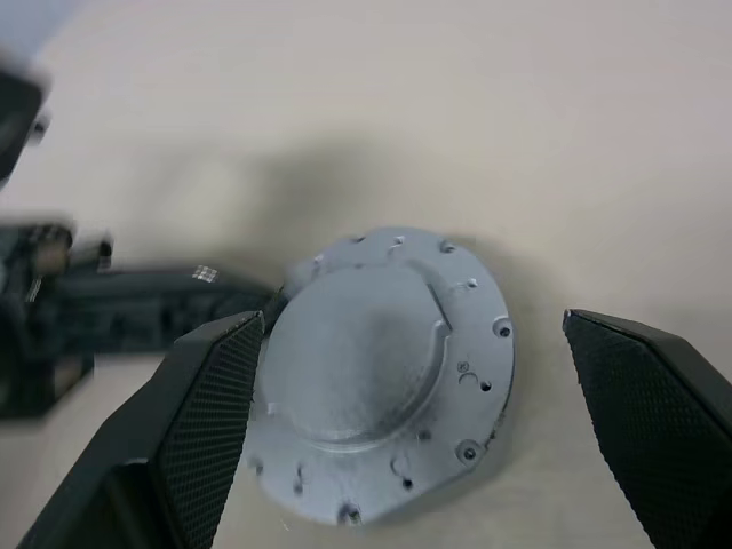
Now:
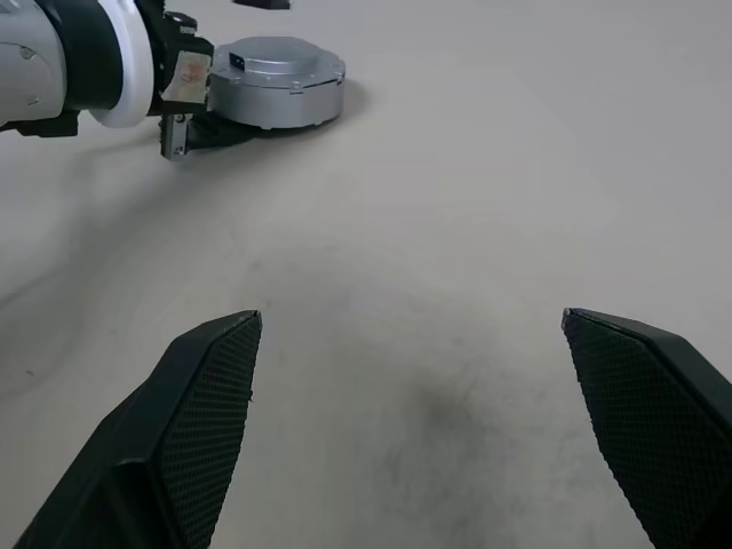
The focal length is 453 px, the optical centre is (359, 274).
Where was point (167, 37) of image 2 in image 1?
moved
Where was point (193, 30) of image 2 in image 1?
moved
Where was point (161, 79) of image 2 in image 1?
moved
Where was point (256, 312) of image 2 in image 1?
on the gripper
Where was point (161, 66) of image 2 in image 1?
moved
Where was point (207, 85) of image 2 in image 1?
moved
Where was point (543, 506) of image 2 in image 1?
[527, 499]
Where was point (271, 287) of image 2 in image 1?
hidden
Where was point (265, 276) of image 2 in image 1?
hidden
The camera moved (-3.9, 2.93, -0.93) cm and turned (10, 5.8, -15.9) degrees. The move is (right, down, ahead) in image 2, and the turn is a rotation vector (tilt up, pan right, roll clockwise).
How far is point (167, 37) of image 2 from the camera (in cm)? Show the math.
Match in image 1: it moved, so can't triangulate
Depth by eye ≈ 20.7 cm
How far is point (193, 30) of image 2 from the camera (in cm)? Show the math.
Match in image 1: it moved, so can't triangulate
Depth by eye ≈ 21.8 cm
